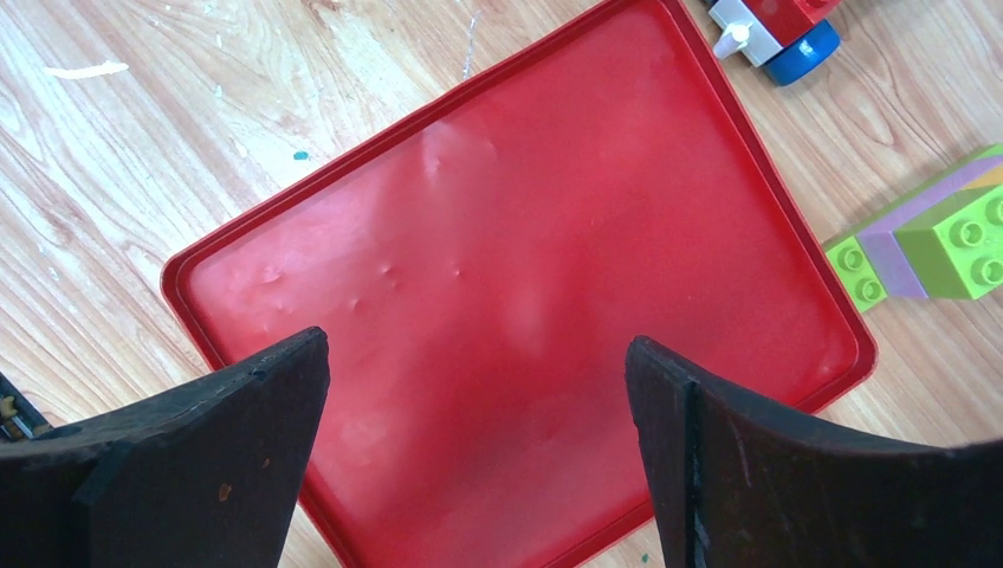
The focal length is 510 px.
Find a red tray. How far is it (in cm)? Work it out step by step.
Pixel: (562, 218)
Opposite edges: (406, 119), (645, 520)
Size in the image = sqrt((645 - 406)**2 + (520 - 119)**2) = 467 px
Real size ~ 20.3 cm
Distance from the camera = focal length * real size / size in the image = 510 * 20.3 / 467 = 22.2 cm
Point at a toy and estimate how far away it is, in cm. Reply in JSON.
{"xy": [778, 30], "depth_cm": 19.5}
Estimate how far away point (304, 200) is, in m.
0.21
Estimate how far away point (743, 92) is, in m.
0.23
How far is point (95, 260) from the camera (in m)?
0.21
